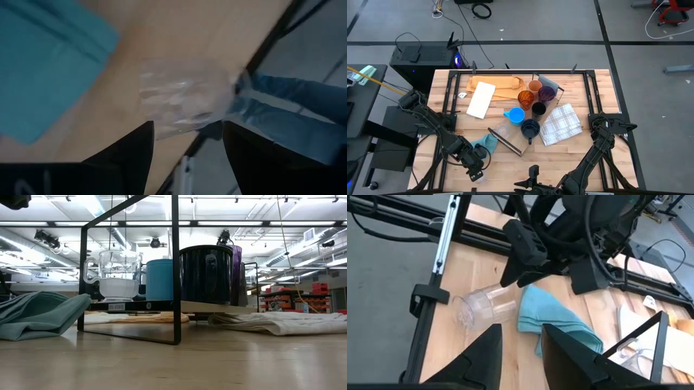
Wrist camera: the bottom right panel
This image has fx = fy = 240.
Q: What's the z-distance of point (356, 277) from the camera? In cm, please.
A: 128.2
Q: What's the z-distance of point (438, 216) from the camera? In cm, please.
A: 54.1
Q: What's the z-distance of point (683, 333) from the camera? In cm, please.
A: 63.5
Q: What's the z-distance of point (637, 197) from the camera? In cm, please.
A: 24.6
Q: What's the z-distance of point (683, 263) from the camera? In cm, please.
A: 349.0
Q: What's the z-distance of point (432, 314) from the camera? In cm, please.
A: 39.7
